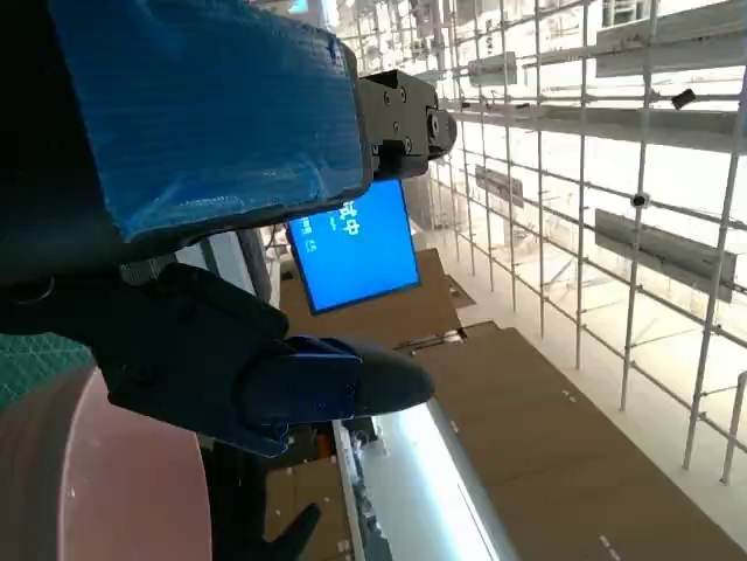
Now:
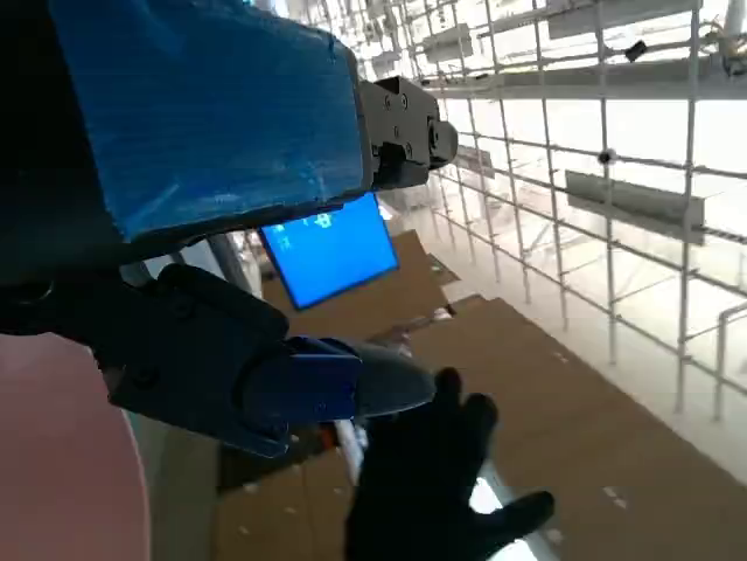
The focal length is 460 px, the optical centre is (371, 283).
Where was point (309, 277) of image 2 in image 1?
[331, 282]
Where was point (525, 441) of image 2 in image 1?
[523, 476]
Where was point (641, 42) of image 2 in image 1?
[689, 90]
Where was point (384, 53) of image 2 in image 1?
[428, 71]
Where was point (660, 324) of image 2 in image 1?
[675, 376]
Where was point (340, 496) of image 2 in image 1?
[329, 505]
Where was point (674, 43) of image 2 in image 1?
[723, 95]
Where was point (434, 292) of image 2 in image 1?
[449, 314]
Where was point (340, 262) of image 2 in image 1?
[362, 271]
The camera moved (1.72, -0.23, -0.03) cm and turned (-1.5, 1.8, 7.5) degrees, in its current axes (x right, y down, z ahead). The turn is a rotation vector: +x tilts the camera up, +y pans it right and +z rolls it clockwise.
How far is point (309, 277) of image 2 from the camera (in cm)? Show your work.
Same point in image 1: (331, 282)
Lens distortion: small
Corrected for the turn = (331, 282) rotated by (1.5, -1.8, -7.5) degrees = (316, 276)
Parallax in x = 316 - 309 = 7 px, too small to triangulate
Estimated depth ≈ 136.5 cm
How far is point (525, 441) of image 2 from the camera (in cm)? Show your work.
Same point in image 1: (523, 476)
Lens distortion: small
Corrected for the turn = (523, 476) rotated by (1.5, -1.8, -7.5) degrees = (528, 440)
Parallax in x = 528 - 525 = 3 px, too small to triangulate
Estimated depth ≈ 240.8 cm
